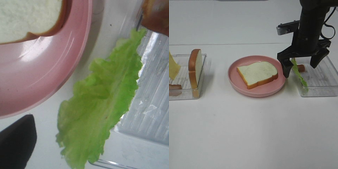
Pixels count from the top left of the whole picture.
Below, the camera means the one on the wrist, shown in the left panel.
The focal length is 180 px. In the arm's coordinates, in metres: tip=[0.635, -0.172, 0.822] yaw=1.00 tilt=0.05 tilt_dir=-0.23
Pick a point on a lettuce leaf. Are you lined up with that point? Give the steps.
Lettuce leaf: at (100, 106)
Where the gripper would land: (100, 117)
Error right in the image ≈ 0.000 m
Error up in the image ≈ 0.009 m
Image right, in the arm's axes = (cos(yaw), sin(yaw)) = (cos(1.00), sin(1.00)) = (0.540, 0.841)
Image up, in the arm's axes = (-sin(yaw), cos(yaw)) = (-0.841, 0.540)
Move = error right × image right + error up × image up = 0.000 × (0.540, 0.841) + 0.009 × (-0.841, 0.540) = (-0.008, 0.005) m
Target = tip + move = (0.635, -0.172) + (-0.008, 0.005) = (0.627, -0.167) m
Length of the move = √((-0.008)² + 0.005²) = 0.009 m
Lined up (within 0.02 m)? 0.009 < 0.02, so yes
